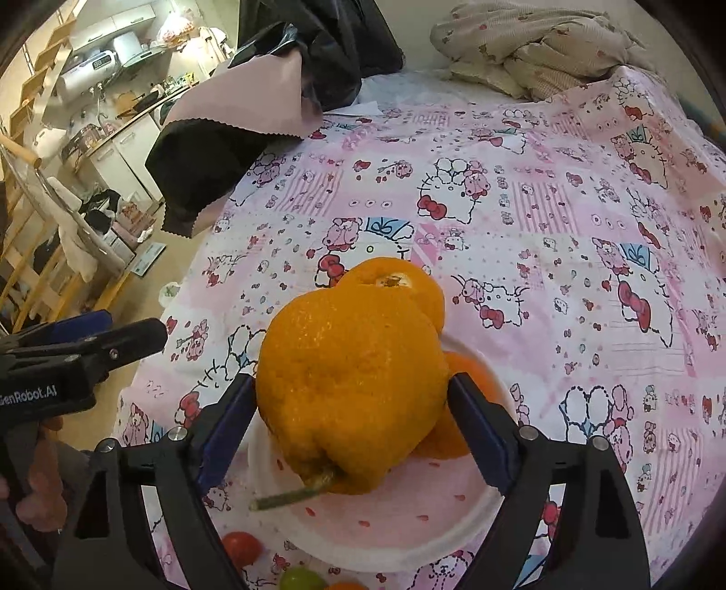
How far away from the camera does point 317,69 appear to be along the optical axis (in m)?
0.460

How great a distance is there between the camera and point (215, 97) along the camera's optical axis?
1.056 ft

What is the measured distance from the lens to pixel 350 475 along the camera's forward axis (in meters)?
0.089

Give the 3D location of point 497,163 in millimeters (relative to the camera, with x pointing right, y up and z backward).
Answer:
(220, 208, -342)

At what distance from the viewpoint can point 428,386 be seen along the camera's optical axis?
100mm

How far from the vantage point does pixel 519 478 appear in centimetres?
5.1

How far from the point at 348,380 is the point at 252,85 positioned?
540mm

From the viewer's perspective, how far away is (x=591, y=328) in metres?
0.188

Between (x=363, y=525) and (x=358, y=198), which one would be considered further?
(x=358, y=198)

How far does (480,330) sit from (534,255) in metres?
0.117

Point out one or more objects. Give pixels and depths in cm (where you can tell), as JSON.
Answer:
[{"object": "stem", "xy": [293, 496]}, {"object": "white bowl", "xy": [399, 536], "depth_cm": 14.2}]

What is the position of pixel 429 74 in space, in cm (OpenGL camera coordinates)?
(32.7, 94.7, -84.5)

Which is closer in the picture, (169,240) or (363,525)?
(363,525)

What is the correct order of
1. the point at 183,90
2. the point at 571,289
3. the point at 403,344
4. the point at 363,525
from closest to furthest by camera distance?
the point at 403,344, the point at 363,525, the point at 571,289, the point at 183,90

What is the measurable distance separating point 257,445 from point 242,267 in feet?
0.728

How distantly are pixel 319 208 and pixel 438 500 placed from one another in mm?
364

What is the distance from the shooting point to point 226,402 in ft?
0.294

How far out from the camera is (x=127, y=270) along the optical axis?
3.620 ft
